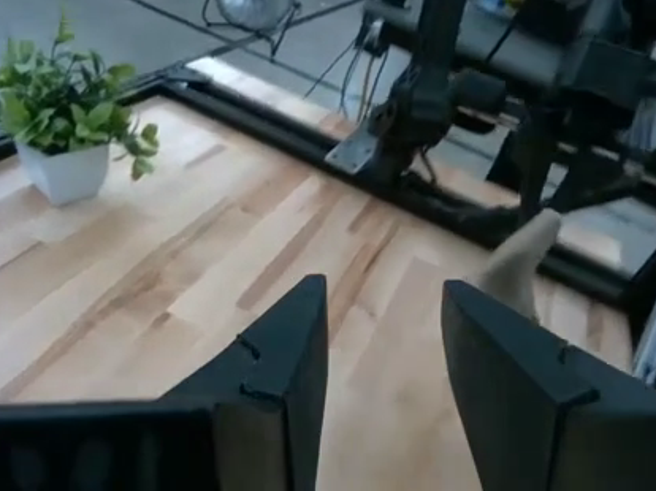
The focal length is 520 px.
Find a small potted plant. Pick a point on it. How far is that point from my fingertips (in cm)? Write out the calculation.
Where the fingertips would meet: at (392, 300), depth ≈ 11.0 cm
Small potted plant: at (46, 102), depth ≈ 47.5 cm
Ahead = object depth - fingertip depth = 47.5 - 11.0 = 36.5 cm
Right of the fingertips ≈ -28.8 cm
Down from the fingertips ≈ -12.0 cm
Straight-line distance = √(ahead² + right² + down²) = √(36.5² + (-28.8)² + (-12.0)²) = 48.0 cm
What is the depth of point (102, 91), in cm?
51.1
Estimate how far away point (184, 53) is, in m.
2.877
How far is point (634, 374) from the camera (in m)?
0.567
